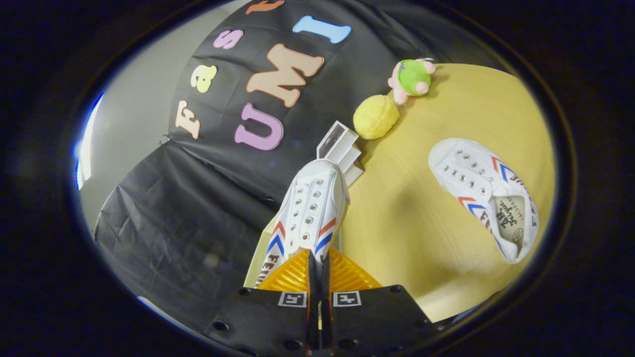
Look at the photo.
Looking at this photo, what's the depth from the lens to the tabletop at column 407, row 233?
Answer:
Estimated at 24.2 centimetres.
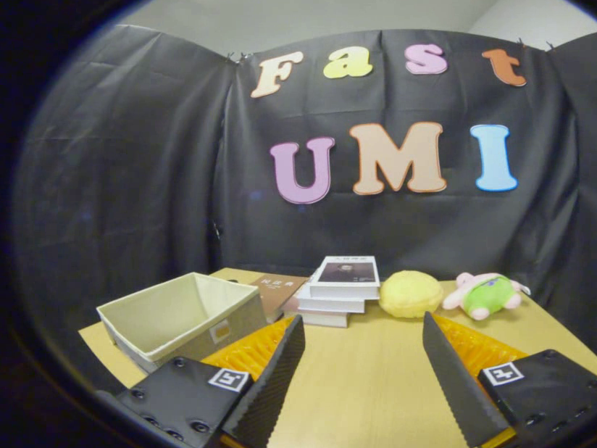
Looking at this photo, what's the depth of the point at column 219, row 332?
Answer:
Estimated at 32.4 centimetres.
